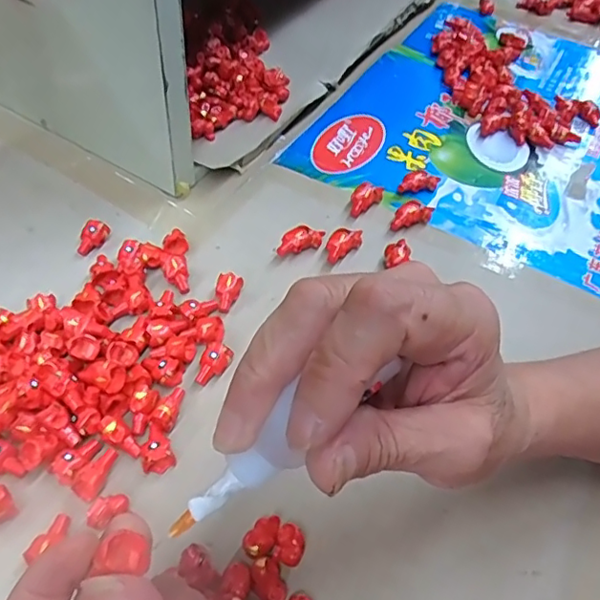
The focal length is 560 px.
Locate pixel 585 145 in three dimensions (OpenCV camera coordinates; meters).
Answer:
(0.266, -0.144, 0.520)

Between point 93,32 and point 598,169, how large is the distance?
16.73 inches

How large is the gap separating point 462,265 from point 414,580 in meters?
0.22

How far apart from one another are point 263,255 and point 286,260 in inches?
0.72

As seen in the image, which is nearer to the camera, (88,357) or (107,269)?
(88,357)

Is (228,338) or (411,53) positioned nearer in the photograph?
(228,338)

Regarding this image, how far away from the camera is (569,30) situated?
2.265 ft

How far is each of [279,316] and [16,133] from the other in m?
0.41

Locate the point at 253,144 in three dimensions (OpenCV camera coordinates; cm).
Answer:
(-3.8, -12.9, 46.1)

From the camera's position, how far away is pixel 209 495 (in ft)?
0.58

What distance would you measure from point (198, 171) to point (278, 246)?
10.4 cm

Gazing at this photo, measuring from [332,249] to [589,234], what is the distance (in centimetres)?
21.3

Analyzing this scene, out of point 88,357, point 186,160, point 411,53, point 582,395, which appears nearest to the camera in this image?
point 582,395

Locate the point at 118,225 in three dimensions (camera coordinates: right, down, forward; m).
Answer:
(-0.134, -0.055, 0.412)

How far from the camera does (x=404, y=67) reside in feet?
1.94

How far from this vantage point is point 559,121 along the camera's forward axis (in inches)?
20.57

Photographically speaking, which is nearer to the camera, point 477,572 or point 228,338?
point 477,572

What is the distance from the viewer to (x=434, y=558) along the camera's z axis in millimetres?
275

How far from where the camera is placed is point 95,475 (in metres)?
0.28

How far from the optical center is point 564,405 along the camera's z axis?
23.8 cm

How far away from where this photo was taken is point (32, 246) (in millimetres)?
397

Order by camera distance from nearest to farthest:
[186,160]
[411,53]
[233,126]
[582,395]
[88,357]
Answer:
[582,395], [88,357], [186,160], [233,126], [411,53]

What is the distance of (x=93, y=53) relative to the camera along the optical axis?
387 mm
